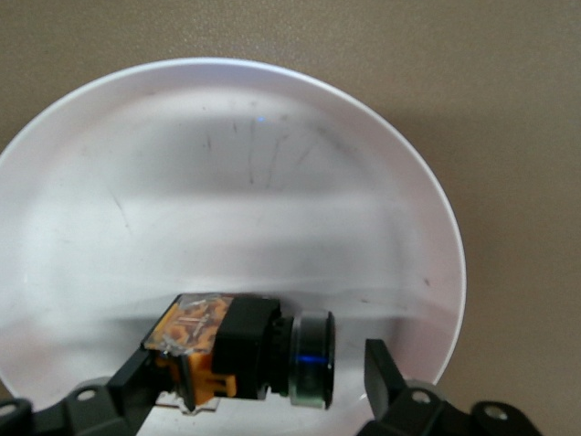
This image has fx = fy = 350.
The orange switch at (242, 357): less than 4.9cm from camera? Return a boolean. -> False
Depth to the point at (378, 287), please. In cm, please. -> Somewhere near 15.2cm.
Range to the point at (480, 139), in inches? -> 5.3in or so.
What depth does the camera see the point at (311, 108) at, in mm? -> 122mm or so.
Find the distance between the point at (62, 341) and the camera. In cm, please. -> Somewhere near 15.0cm.
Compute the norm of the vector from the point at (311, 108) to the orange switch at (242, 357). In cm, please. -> My estimate is 8.8cm.
